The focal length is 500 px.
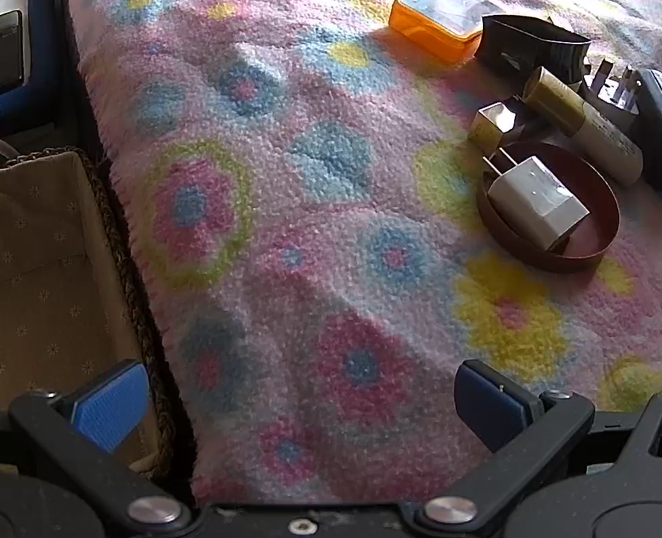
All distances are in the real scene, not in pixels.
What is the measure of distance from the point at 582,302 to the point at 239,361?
15.1 cm

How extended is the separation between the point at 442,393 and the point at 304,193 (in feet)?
0.356

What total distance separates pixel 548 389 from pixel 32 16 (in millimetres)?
571

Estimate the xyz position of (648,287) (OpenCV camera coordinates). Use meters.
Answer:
(0.157, 0.011, 0.215)

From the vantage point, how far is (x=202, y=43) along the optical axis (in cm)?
28.5

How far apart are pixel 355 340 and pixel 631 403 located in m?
0.122

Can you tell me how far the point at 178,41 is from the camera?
11.48 inches

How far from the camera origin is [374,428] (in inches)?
7.19

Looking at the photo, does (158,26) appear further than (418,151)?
Yes

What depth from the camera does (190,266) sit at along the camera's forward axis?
8.72 inches

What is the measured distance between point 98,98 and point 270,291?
0.202 meters

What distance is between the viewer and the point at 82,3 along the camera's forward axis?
36.0cm

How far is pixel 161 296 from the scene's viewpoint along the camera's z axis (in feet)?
0.744

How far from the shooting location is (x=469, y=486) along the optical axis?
0.064m

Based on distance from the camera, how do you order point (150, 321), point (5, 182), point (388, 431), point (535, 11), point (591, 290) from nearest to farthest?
point (388, 431) < point (591, 290) < point (150, 321) < point (5, 182) < point (535, 11)

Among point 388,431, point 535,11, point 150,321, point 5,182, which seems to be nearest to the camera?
point 388,431

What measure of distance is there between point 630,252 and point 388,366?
14.2 cm

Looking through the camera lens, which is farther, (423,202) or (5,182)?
(5,182)

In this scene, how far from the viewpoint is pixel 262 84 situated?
26.4cm

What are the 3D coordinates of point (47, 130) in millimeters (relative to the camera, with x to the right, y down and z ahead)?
(-253, -122, 392)

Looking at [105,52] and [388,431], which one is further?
[105,52]

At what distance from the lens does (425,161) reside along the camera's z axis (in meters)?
0.246

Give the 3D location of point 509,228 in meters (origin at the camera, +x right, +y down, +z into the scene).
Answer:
(0.079, -0.017, 0.214)
